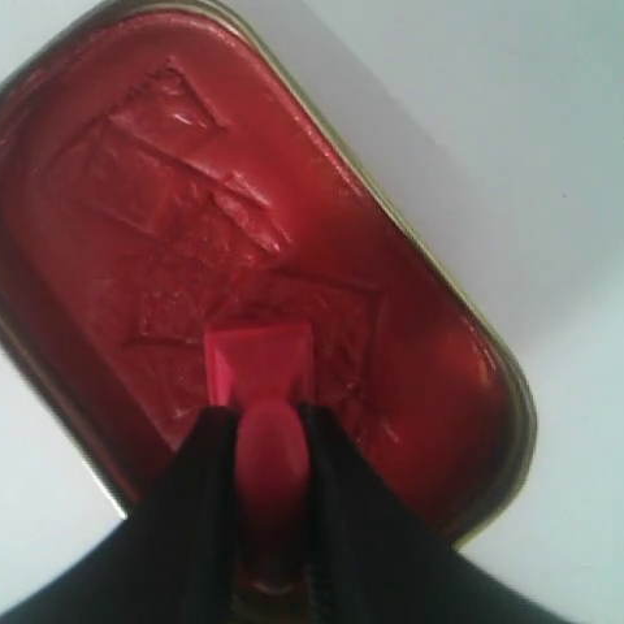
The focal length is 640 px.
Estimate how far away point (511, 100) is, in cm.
16.3
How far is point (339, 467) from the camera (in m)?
0.09
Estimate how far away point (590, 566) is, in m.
0.18
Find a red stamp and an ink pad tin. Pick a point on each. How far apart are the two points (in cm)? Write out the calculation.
Red stamp: pixel (259, 363), depth ~ 11.3 cm
Ink pad tin: pixel (104, 234), depth ~ 15.9 cm
Difference in the image plane ~ 4.6 cm
Depth difference = 15.9 - 11.3 = 4.6 cm
Straight-line distance = sqrt(difference in the image plane**2 + depth difference**2) = sqrt(4.6**2 + 4.6**2) = 6.5 cm
